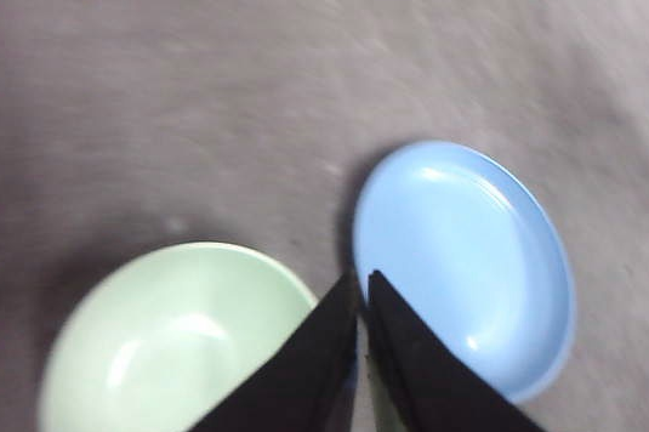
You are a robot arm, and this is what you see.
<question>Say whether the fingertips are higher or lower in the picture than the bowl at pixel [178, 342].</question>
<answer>Higher</answer>
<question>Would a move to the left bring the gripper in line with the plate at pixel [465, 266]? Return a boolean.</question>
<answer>False</answer>
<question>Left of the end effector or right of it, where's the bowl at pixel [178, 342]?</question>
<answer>Left</answer>
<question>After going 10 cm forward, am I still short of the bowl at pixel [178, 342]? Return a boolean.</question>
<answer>True</answer>
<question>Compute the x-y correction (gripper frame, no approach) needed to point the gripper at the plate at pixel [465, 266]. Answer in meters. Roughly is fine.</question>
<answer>Right by 0.08 m / down by 0.16 m</answer>
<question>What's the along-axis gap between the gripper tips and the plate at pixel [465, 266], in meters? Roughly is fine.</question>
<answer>~0.27 m</answer>
